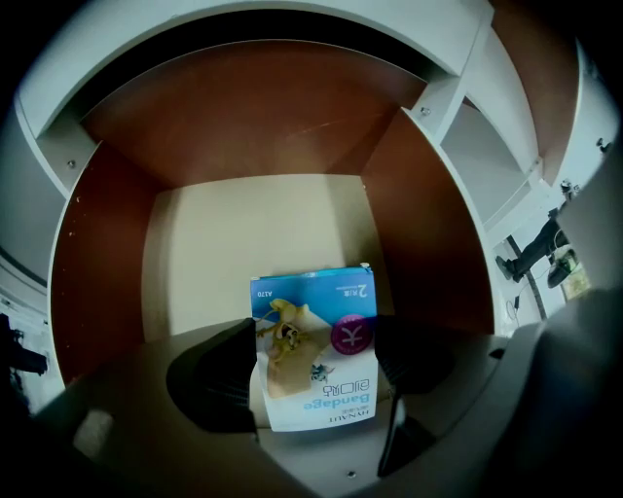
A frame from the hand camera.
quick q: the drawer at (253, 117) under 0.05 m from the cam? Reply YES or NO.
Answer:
NO.
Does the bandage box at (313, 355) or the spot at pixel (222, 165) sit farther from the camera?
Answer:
The spot at pixel (222, 165).
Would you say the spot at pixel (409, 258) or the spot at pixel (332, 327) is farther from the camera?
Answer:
The spot at pixel (409, 258).
